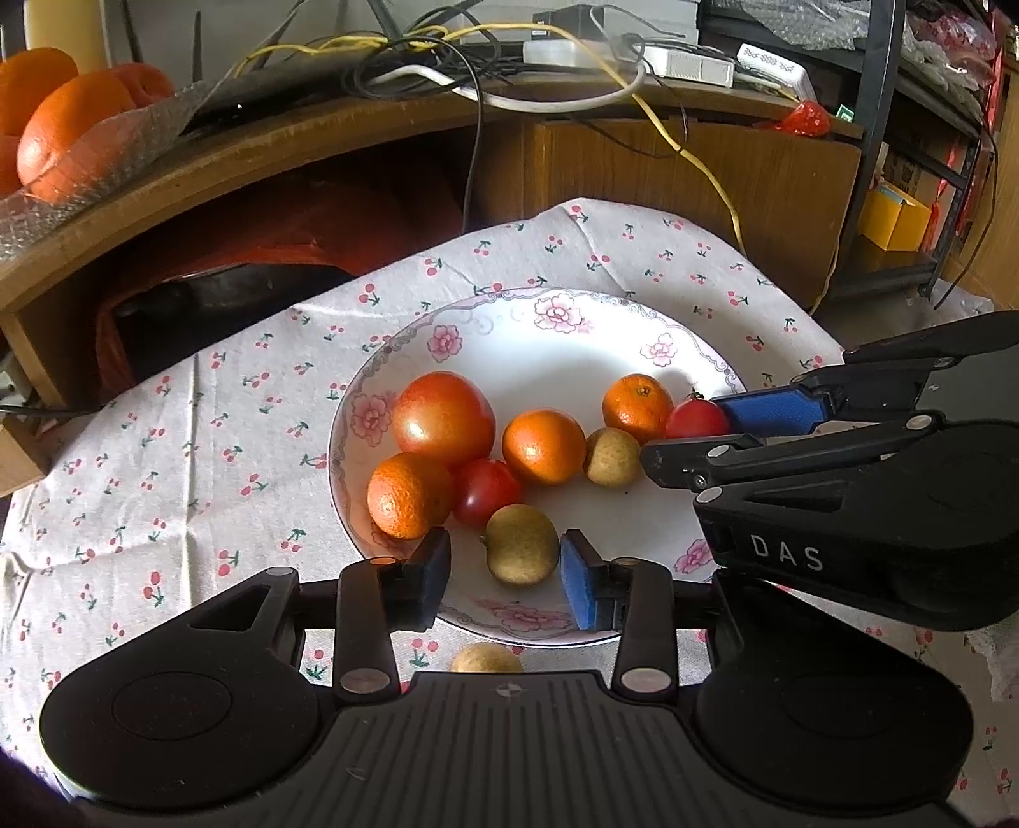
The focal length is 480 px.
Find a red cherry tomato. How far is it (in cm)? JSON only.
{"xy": [486, 484], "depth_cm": 17.4}
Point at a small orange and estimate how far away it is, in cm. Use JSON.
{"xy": [638, 406], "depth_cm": 19.5}
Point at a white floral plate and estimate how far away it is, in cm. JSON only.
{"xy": [532, 346], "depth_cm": 24.6}
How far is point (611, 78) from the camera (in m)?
0.28
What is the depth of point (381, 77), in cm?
27.8
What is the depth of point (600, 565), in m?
0.11
